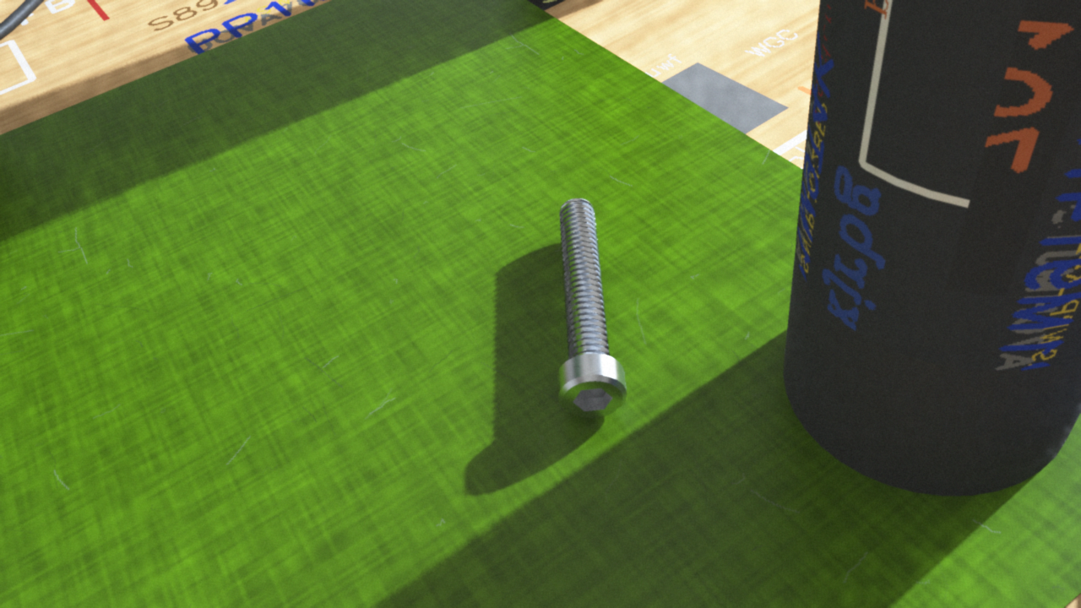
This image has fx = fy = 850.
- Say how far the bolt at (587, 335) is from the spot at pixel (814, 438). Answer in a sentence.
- The distance is about 0.055 metres.
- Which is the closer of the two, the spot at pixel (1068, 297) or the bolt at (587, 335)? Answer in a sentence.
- The spot at pixel (1068, 297) is in front.
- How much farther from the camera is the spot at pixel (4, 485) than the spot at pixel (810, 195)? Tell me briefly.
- 0.056 metres more distance.
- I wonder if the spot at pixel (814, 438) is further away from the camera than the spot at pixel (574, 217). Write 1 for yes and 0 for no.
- 0
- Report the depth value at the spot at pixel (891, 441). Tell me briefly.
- Approximately 0.165 metres.
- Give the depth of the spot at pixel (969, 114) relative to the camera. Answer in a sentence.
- That's 0.112 metres.
